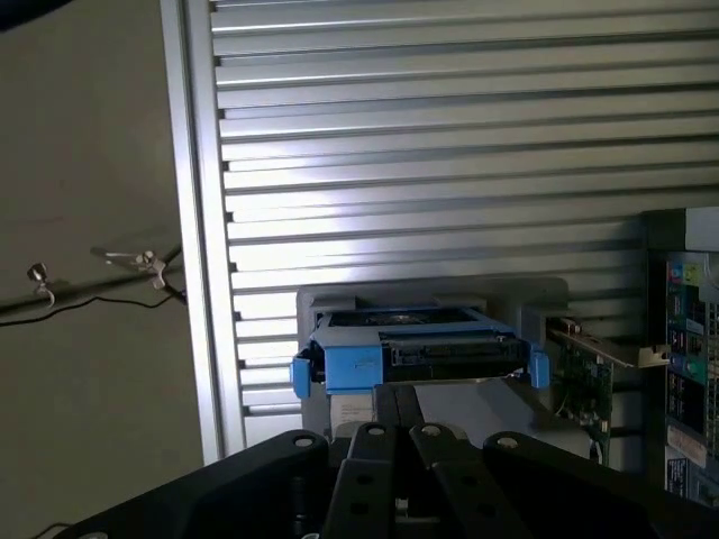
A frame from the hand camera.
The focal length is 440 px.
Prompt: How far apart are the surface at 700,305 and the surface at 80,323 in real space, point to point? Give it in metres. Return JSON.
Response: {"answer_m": 1.385}

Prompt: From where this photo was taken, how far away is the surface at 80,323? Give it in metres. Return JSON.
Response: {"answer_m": 1.232}

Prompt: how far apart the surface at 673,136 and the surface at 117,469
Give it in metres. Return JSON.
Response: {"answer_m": 1.484}

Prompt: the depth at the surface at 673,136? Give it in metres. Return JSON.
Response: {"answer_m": 0.350}

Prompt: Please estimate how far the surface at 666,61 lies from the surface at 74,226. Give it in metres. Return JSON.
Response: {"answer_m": 1.375}

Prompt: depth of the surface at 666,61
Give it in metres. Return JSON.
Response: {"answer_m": 0.345}

